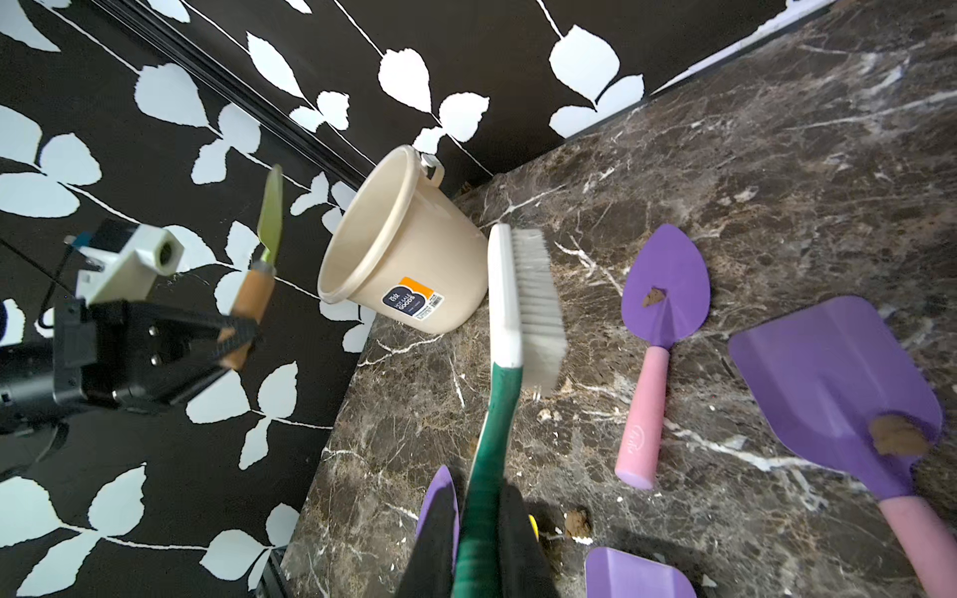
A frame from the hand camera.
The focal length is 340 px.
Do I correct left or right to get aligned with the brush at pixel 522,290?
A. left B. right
B.
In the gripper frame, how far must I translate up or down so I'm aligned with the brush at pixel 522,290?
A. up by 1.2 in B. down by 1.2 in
A.
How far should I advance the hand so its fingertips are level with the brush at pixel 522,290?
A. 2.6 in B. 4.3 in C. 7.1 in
A.
